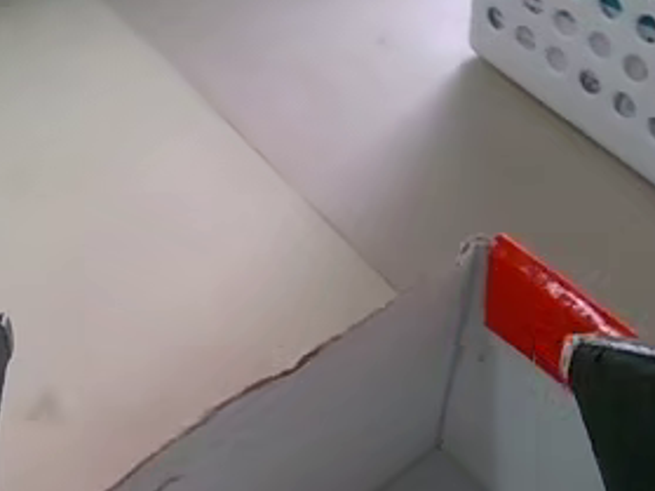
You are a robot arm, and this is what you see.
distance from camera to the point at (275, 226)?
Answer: 30.4 cm.
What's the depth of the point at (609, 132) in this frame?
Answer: 31.9 cm.
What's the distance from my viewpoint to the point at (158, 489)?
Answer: 15.9 cm.
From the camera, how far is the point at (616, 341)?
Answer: 9.9 cm.
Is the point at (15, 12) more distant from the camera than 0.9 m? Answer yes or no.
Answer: No.
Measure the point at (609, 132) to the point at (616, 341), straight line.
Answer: 23.3 cm.
